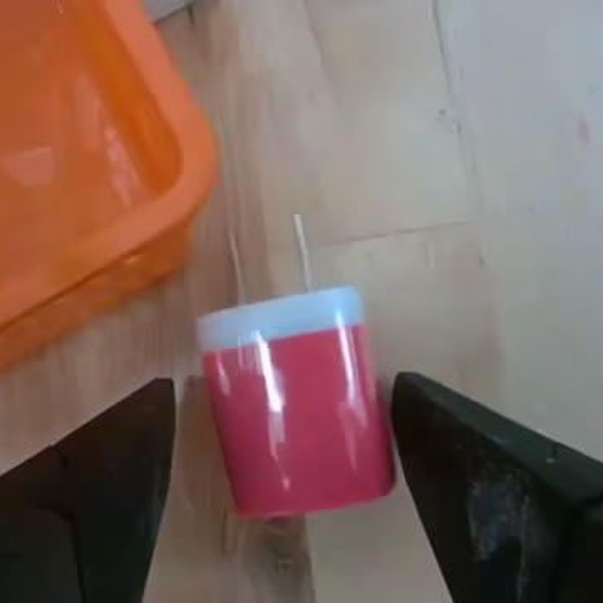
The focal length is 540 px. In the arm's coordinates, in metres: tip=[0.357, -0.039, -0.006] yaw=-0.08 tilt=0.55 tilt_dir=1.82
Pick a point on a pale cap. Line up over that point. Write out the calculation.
Pale cap: pixel (283, 319)
Spot straight below the gripper: (291, 401)
Error right in the image ≈ 0.002 m
Error up in the image ≈ 0.013 m
Image right, in the arm's axes = (cos(yaw), sin(yaw)) = (cos(-0.08), sin(-0.08)) = (0.997, -0.080)
Image up, in the arm's axes = (-sin(yaw), cos(yaw)) = (0.080, 0.997)
Move = error right * image right + error up * image up = 0.002 * (0.997, -0.080) + 0.013 * (0.080, 0.997) = (0.003, 0.013) m
Target = tip + move = (0.357, -0.039) + (0.003, 0.013) = (0.360, -0.026) m
Distance to move = sqrt(0.003^2 + 0.013^2) = 0.013 m
Lined up already (within 0.02 m)? 0.013 < 0.02, so yes
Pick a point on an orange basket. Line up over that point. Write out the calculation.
Orange basket: pixel (62, 124)
Spot straight below the gripper: (291, 401)
Error right in the image ≈ -0.052 m
Error up in the image ≈ 0.065 m
Image right, in the arm's axes = (cos(yaw), sin(yaw)) = (cos(-0.08), sin(-0.08)) = (0.997, -0.080)
Image up, in the arm's axes = (-sin(yaw), cos(yaw)) = (0.080, 0.997)
Move = error right * image right + error up * image up = -0.052 * (0.997, -0.080) + 0.065 * (0.080, 0.997) = (-0.047, 0.069) m
Target = tip + move = (0.357, -0.039) + (-0.047, 0.069) = (0.310, 0.030) m
Distance to move = sqrt((-0.047)^2 + 0.069^2) = 0.083 m
Lined up already (within 0.02 m)? 0.083 >= 0.02, so no
